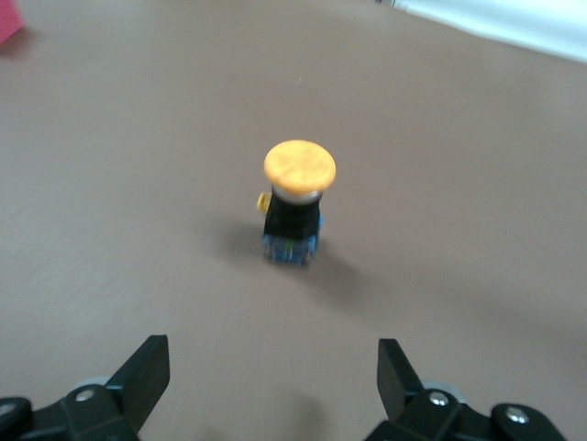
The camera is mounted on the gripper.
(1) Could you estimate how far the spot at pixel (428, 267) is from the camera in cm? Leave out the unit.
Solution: 24.6
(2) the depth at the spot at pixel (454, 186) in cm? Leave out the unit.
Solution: 30.3
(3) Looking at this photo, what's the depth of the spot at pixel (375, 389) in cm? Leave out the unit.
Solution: 19.0
